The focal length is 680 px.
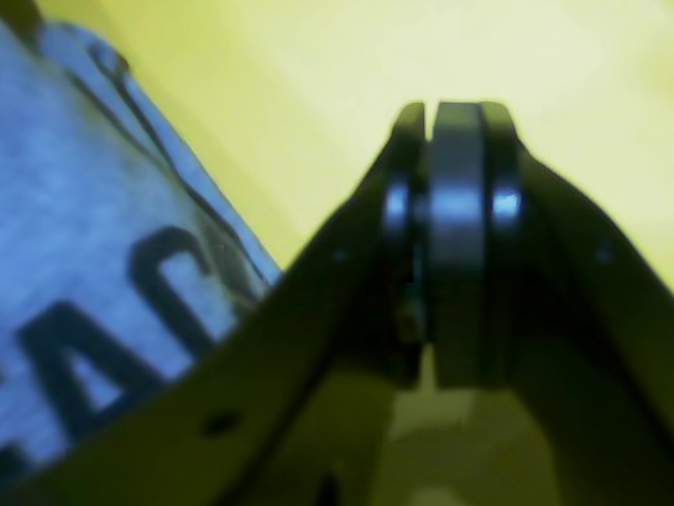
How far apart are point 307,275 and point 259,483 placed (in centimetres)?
2.8

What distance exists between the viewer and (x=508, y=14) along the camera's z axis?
19.7 centimetres

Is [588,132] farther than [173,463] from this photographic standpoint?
Yes

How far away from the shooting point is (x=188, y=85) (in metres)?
0.206

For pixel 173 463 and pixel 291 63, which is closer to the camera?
pixel 173 463

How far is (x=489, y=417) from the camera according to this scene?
0.616 feet

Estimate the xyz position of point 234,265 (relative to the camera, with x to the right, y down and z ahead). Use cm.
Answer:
(-2.5, 0.3, 18.3)

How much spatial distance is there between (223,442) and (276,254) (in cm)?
14.0

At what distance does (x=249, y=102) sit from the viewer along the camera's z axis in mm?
203

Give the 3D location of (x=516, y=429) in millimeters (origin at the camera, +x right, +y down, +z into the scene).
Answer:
(50, 48, 186)

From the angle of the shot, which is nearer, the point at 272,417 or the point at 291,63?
the point at 272,417

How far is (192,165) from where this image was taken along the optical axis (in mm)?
200

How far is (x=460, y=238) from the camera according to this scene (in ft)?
0.291

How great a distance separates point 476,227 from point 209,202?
122 millimetres

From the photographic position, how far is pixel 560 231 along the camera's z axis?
0.267 feet

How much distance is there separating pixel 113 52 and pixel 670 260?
0.570 ft

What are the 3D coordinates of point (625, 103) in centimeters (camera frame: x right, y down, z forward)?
(8.7, -4.5, 19.0)

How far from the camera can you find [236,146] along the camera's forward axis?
20.3 centimetres

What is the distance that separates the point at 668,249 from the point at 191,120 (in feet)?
0.473

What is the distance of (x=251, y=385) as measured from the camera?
0.219 feet

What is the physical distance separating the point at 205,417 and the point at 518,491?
0.146 metres
